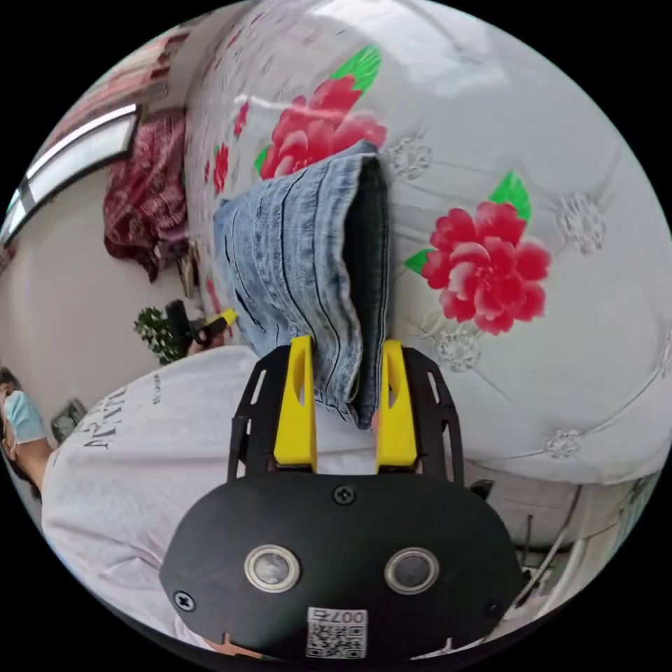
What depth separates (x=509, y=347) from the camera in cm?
10.3

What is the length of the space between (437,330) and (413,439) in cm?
10.0

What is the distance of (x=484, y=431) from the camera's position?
0.443ft

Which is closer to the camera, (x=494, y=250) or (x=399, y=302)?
(x=494, y=250)

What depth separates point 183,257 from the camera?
90.8cm

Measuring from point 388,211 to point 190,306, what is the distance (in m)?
1.76

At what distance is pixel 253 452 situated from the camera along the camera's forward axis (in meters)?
0.06

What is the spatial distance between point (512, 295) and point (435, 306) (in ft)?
0.18

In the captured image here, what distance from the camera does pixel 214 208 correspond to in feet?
1.40

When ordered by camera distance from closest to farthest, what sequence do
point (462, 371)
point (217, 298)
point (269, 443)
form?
point (269, 443) → point (462, 371) → point (217, 298)

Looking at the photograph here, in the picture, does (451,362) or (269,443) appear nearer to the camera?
(269,443)

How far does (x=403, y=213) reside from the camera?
0.12 meters

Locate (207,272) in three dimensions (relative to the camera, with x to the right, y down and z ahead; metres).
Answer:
(-0.560, -0.305, 0.709)

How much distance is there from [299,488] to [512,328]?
0.14 meters

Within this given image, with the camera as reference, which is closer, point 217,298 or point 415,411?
point 415,411

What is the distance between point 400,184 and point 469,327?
0.372 feet

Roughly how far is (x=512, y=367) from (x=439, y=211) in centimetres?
11.6

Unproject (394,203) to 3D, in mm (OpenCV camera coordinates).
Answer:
(41, -103, 121)

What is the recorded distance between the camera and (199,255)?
762 mm

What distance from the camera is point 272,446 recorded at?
6.4cm

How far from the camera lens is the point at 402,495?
0.142 feet

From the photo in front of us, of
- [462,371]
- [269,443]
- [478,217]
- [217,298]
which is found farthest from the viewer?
[217,298]

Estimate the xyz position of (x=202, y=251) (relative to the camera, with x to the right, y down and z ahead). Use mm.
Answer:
(-592, -402, 690)
